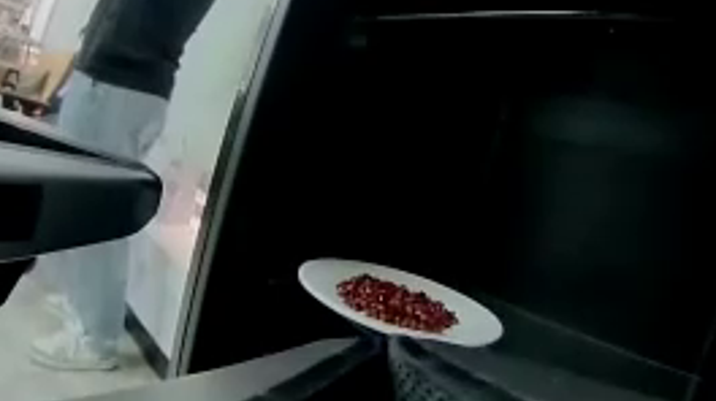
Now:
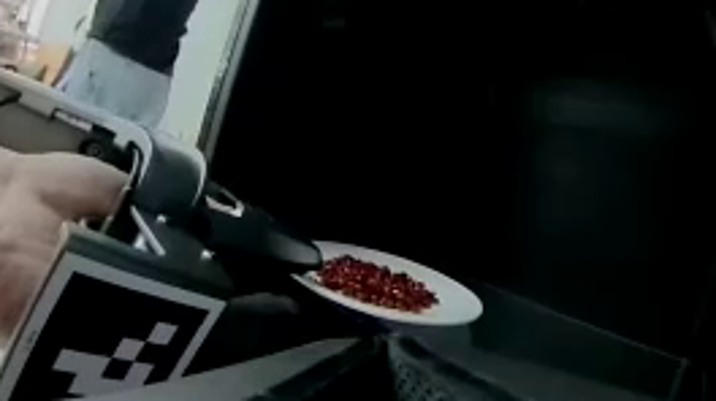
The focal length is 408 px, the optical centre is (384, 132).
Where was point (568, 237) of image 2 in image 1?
[578, 253]
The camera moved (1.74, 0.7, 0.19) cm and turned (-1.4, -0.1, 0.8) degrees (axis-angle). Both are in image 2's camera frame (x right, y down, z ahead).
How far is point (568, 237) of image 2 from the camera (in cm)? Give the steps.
Same point in image 1: (578, 253)
Lens distortion: too large to triangulate
Depth by eye ≈ 46.2 cm
